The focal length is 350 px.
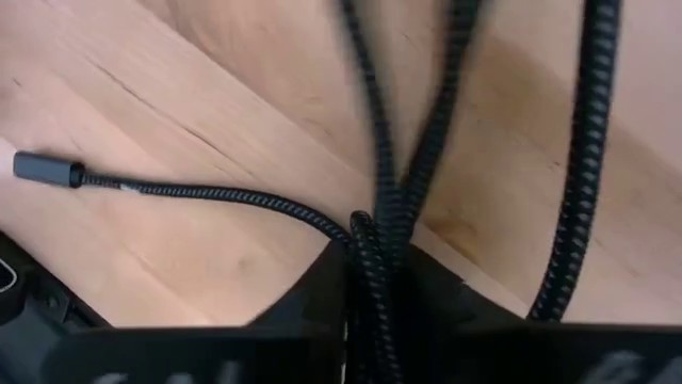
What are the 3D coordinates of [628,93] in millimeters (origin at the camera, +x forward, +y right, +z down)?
(73, 62, -22)

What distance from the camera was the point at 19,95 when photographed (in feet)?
0.377

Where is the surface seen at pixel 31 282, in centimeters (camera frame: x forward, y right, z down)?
(14.4, -12.9, 3.7)

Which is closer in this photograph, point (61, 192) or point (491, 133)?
point (491, 133)

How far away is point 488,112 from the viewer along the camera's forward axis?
3.17 inches

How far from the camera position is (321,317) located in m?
0.062

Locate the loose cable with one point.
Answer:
[375,240]

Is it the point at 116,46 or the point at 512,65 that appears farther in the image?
the point at 116,46

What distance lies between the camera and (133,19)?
96 mm

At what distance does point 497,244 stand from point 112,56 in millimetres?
121

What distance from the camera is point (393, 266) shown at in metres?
0.090

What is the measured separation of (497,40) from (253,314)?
108 mm

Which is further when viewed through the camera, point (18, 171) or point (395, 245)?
point (18, 171)

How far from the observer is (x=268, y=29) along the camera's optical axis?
0.286 feet

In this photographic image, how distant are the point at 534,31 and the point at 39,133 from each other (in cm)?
15.2

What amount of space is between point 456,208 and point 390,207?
0.018m

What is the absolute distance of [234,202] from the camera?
0.349 feet

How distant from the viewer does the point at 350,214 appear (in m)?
0.100
